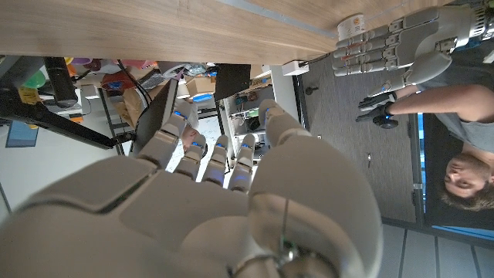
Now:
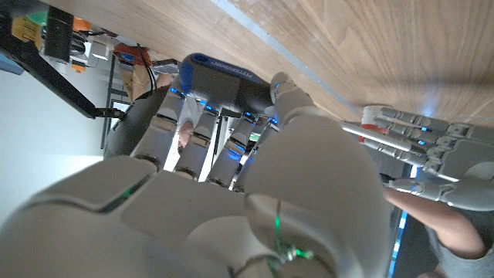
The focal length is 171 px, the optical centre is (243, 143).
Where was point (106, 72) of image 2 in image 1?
[101, 113]
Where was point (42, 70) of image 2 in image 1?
[57, 122]
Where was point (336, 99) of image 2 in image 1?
[309, 31]
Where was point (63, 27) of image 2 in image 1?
[61, 72]
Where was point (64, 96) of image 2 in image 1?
[81, 137]
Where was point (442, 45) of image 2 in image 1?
out of view
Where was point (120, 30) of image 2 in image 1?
[105, 53]
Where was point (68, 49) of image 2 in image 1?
[72, 89]
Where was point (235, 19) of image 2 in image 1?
out of view
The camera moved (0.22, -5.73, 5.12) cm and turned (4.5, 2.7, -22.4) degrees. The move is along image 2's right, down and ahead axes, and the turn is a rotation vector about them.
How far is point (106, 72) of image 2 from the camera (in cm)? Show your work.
Match in image 1: (101, 113)
Lens distortion: small, but non-square pixels can throw off triangulation
Depth ≈ 154.1 cm
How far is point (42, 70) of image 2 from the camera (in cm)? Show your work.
Match in image 1: (57, 122)
Lens distortion: small, but non-square pixels can throw off triangulation
Depth ≈ 46.3 cm
